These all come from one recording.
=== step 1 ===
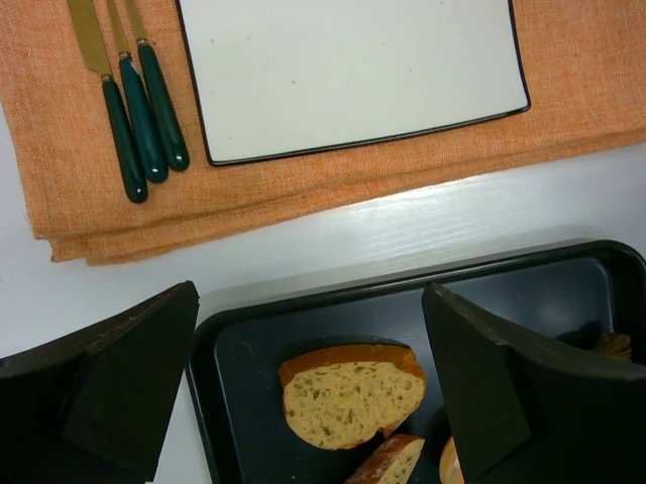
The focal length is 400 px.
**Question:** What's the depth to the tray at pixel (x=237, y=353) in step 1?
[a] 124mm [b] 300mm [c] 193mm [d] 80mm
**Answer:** b

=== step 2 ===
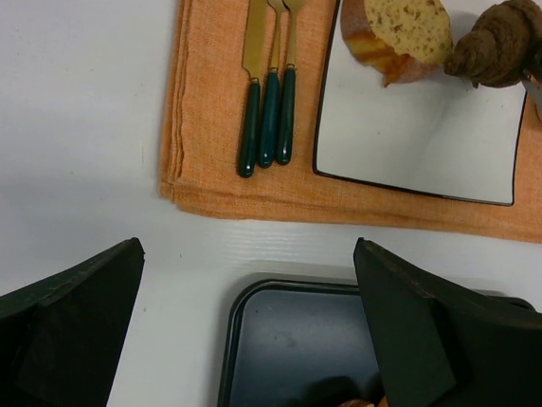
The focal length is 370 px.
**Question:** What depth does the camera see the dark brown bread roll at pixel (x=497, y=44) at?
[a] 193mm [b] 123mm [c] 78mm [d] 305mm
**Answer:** d

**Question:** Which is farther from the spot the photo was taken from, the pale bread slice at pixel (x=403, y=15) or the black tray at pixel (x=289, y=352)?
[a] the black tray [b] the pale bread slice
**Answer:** a

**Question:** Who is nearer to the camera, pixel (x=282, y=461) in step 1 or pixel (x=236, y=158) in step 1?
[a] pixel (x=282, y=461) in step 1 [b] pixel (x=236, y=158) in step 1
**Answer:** b

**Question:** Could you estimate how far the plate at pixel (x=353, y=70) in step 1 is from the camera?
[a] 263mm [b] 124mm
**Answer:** a

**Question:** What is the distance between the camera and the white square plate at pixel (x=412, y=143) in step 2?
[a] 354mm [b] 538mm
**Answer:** a

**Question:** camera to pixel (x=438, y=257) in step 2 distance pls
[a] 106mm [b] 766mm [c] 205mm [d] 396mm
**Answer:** d

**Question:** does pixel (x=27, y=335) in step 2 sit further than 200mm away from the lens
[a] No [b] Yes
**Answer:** a

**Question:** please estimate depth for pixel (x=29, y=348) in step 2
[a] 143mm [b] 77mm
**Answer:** b

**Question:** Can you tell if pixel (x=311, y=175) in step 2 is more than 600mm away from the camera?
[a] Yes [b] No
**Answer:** b

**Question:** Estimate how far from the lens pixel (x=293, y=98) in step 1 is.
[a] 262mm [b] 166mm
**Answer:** a

